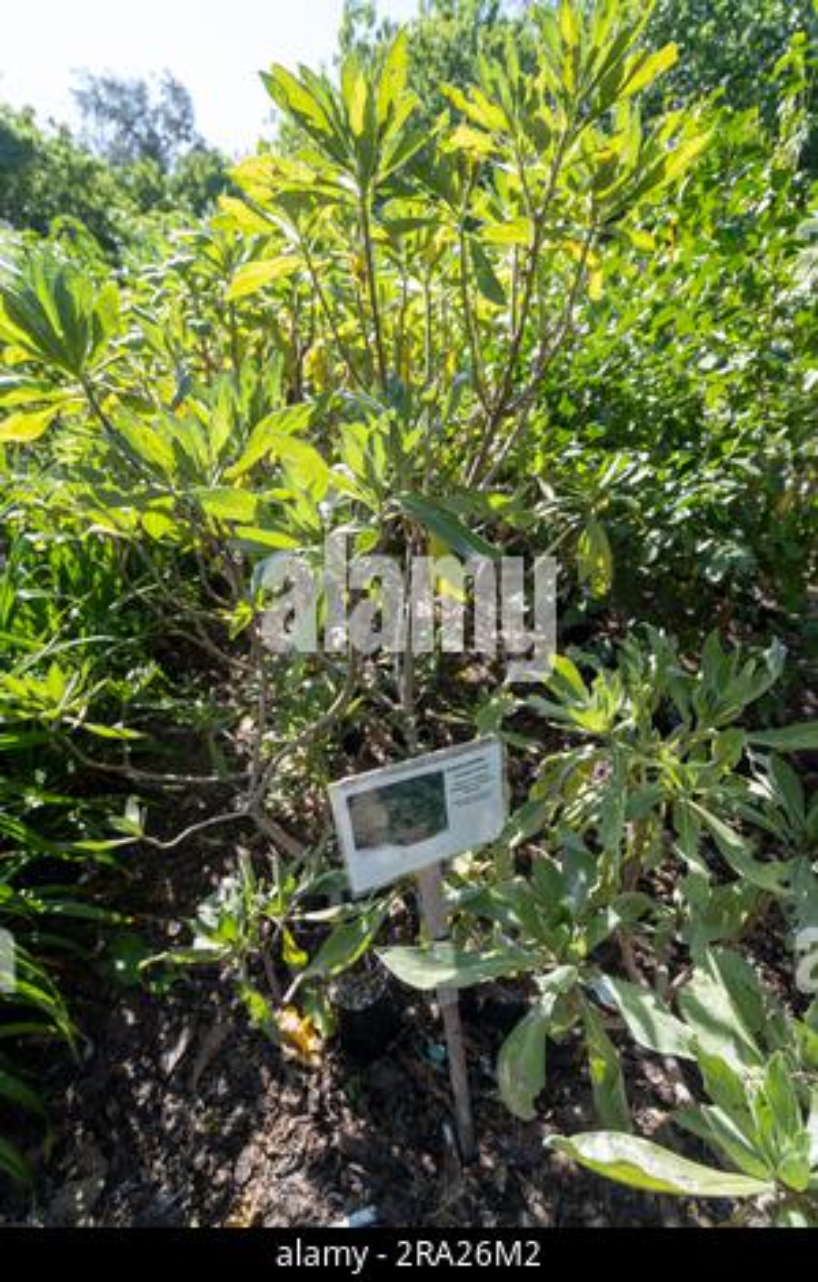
the broad green leaf at pixel 655,1168 max extent (centimeters): 16.1
the sign post at pixel 418,846 major axis length (centimeters): 38.4
foreground pick, the broad green leaf at pixel 655,1168 vs the metal sign stake: broad green leaf
